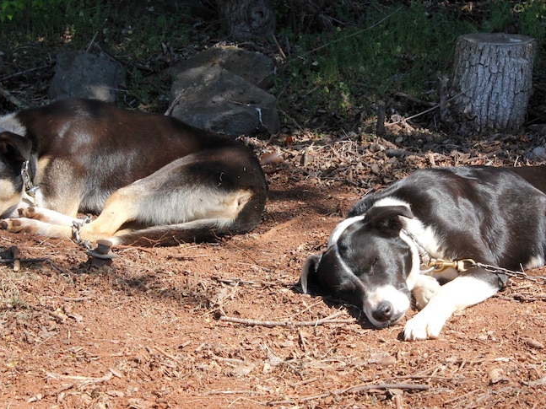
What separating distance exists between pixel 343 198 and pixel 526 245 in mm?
2021

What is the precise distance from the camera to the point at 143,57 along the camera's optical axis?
10.7 metres

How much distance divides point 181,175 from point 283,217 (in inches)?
40.0

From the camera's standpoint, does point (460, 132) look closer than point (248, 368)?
No

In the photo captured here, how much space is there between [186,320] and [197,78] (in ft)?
17.1

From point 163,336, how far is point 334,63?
6085 mm

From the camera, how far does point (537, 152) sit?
8.01 m

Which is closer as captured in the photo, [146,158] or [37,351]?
[37,351]

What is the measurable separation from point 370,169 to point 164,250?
8.97 ft

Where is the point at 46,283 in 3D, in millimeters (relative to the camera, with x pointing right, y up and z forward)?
(-1574, -552, 5209)

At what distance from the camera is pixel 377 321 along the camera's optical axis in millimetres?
4743

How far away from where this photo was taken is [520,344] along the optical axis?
449cm

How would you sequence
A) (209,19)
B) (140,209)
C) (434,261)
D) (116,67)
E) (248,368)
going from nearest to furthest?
(248,368), (434,261), (140,209), (116,67), (209,19)

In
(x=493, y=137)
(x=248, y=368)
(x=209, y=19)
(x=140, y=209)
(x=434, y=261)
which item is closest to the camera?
(x=248, y=368)

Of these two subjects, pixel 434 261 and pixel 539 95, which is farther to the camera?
pixel 539 95

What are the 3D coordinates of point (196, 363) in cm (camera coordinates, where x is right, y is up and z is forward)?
(-44, -91, 430)

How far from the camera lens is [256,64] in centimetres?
1023

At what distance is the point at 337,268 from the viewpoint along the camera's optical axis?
4974 mm

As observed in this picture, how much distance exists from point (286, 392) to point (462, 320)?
4.77 ft

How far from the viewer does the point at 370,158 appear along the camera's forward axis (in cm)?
823

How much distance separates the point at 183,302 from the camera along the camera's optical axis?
16.9 ft

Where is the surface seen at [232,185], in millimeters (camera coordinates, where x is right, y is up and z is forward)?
(-361, 165, 6714)

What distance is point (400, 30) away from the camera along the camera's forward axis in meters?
10.8
